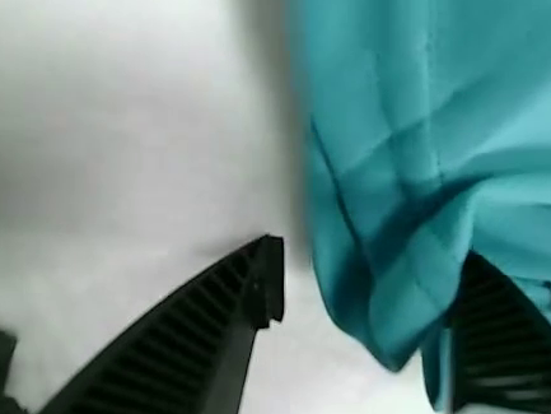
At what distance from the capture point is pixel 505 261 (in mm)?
132

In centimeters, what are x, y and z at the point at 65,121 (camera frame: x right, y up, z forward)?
(-4.0, 1.6, 11.2)

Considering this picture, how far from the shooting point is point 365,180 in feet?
0.40

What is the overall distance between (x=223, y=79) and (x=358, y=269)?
5.1 centimetres

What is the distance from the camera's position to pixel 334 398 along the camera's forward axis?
153mm

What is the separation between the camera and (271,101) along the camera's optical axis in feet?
0.36

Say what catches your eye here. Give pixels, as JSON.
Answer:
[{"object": "teal shirt", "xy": [476, 60]}]

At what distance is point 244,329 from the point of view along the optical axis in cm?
11.3

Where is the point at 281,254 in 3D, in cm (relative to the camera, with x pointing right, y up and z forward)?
(0.1, -1.0, 12.6)

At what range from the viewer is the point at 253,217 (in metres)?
0.12

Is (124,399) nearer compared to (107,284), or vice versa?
(124,399)

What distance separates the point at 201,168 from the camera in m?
0.12

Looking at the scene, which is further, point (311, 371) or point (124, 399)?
point (311, 371)

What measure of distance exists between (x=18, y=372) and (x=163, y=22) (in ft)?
0.32

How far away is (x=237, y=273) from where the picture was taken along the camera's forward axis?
0.12m

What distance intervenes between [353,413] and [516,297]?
0.228ft

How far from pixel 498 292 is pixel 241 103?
5.9 centimetres
